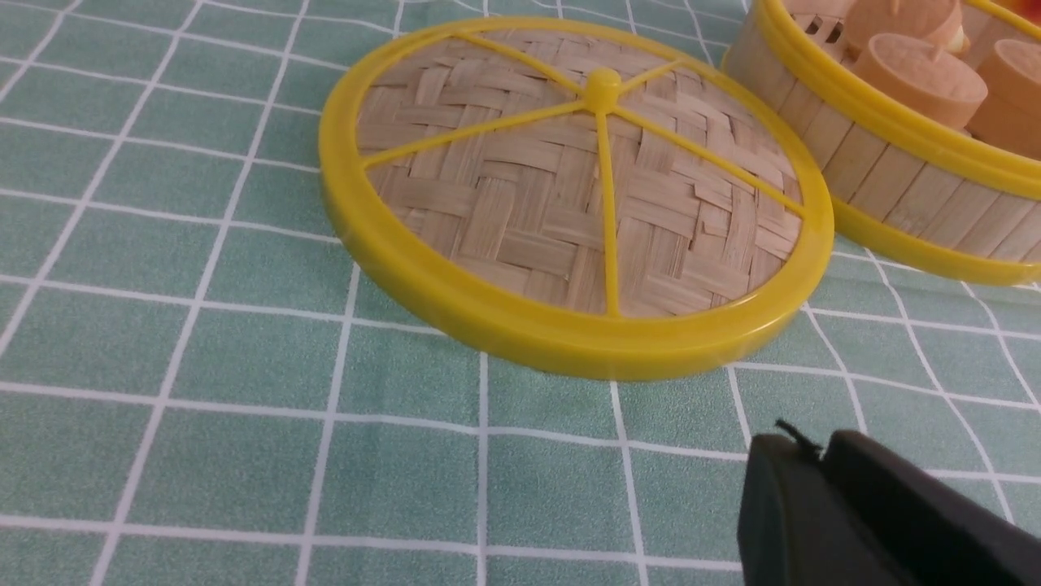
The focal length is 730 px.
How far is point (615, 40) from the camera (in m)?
0.370
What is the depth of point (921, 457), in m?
0.269
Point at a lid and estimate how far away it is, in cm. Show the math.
Pixel: (574, 196)
Edges: (320, 122), (823, 273)
Size in the image = sqrt((823 - 320)**2 + (273 - 122)**2) = 525 px
Physical size ~ 20.5 cm
Distance from the camera = focal length * physical size / size in the image = 730 * 20.5 / 525 = 28.5 cm
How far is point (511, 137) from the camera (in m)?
0.283
